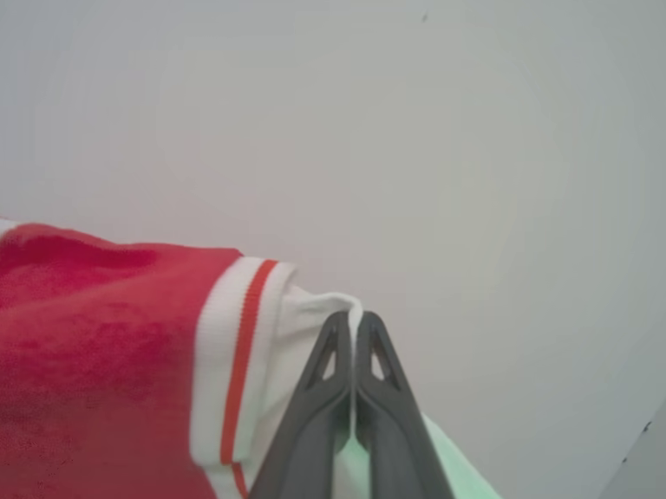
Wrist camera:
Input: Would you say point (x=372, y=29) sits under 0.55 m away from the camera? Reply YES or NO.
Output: YES
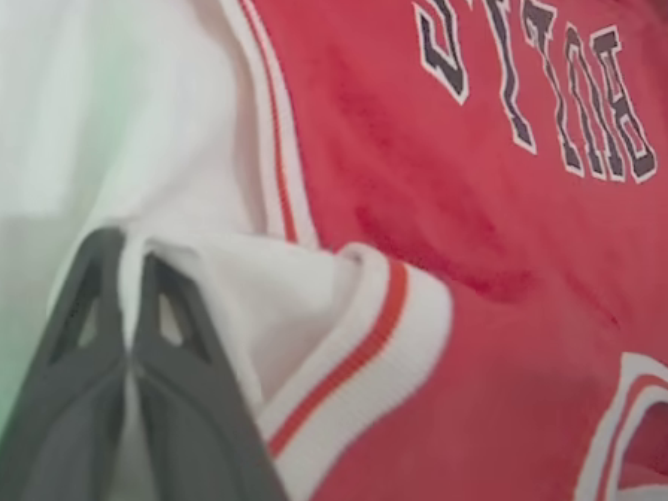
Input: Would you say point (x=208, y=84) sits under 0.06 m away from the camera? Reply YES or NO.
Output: NO
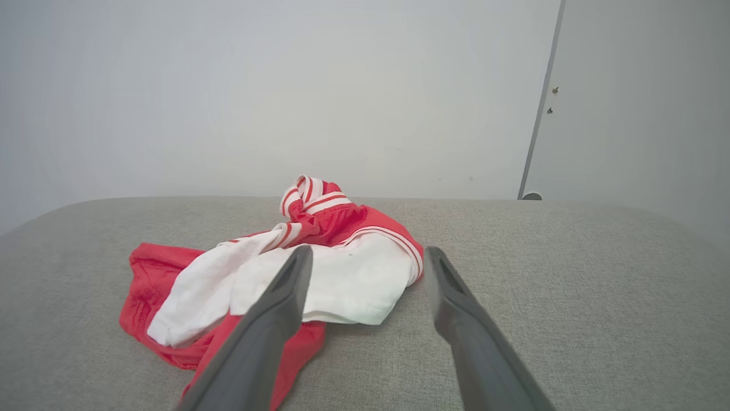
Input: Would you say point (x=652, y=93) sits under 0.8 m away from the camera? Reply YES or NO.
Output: YES
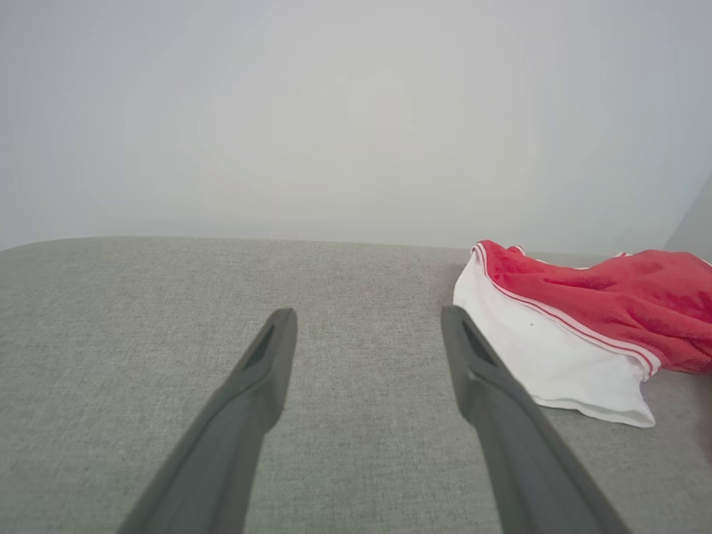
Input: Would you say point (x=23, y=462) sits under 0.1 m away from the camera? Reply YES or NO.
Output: NO
